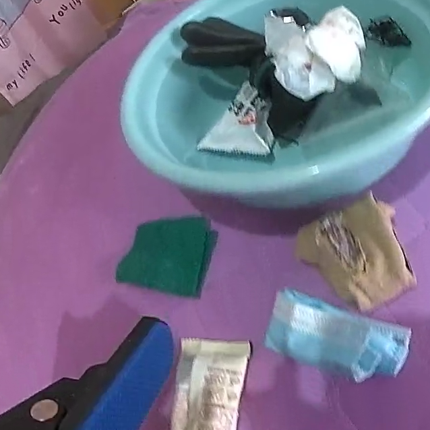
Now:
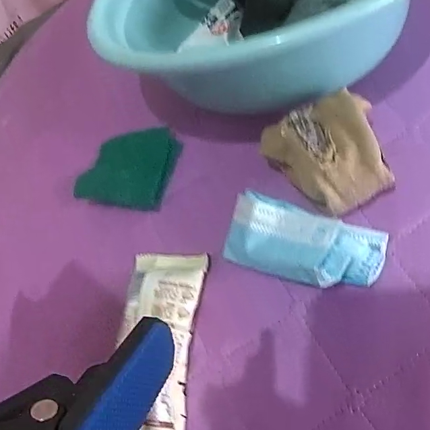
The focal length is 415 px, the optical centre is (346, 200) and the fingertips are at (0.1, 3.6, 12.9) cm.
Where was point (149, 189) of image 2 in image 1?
[190, 279]
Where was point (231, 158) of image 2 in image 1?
[266, 252]
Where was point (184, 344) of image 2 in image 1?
[233, 421]
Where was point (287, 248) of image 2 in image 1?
[326, 346]
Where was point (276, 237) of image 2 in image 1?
[315, 336]
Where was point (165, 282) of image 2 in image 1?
[213, 368]
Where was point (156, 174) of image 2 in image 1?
[196, 264]
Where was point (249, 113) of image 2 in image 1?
[280, 209]
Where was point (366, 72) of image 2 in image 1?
[389, 170]
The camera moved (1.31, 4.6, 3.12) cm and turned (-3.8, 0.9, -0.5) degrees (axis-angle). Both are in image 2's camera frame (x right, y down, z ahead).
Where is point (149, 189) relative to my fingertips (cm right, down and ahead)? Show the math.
Same point in image 1: (190, 279)
Lens distortion: too large to triangulate
Depth by eye ~ 26.1 cm
Right of the camera ~ -13.4 cm
Down from the camera ~ -0.8 cm
From the fingertips = (right, down, depth) - fingertips = (-13.4, -0.8, 26.1) - (0.1, 3.6, 12.9) = (-13.5, -4.4, 13.2) cm
Between the fingers? no
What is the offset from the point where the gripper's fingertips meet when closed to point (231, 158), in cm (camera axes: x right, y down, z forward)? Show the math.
Same point in image 1: (266, 252)
Lens distortion: small
Without the rotation = (266, 252) rotated by (3.8, -0.9, 0.5) degrees = (259, 224)
Shift in y = 224 - 158 = 66 px
Pixels from centre = 224 - 200 = 24 px
Depth = (focal length * move down - pixels from centre * move ahead) / shift = (415 * 4.6 - 24 * 3.12) / 66 = (1909 - 74.88) / 66 = 1834.12 / 66 = 27.8 cm
Right of the camera ~ -7.9 cm
Down from the camera ~ -2.9 cm
From the fingertips = (right, down, depth) - fingertips = (-7.9, -2.9, 27.8) - (0.1, 3.6, 12.9) = (-8.0, -6.5, 14.9) cm
Between the fingers? no
